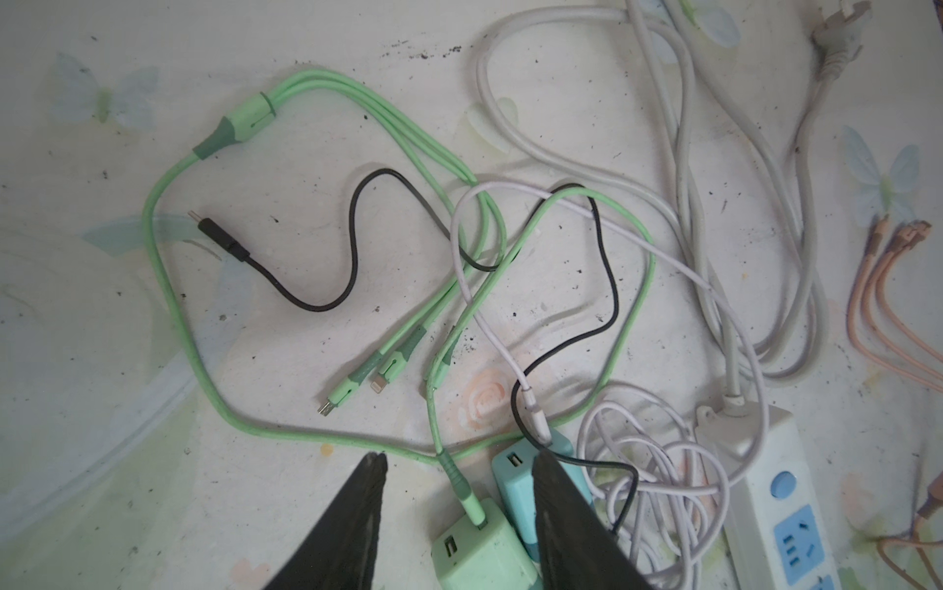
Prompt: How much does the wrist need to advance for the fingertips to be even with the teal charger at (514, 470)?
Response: 47 mm

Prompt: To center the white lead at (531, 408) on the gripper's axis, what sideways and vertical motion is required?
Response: 39 mm right, 45 mm down

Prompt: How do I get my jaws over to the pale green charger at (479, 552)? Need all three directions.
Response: 10 mm right, 87 mm down, 24 mm forward

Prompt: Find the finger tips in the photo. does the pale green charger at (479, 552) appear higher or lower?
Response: lower

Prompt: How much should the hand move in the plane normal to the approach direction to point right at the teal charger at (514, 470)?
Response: 29 mm right, 63 mm down

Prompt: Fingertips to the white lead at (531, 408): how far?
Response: 88 mm

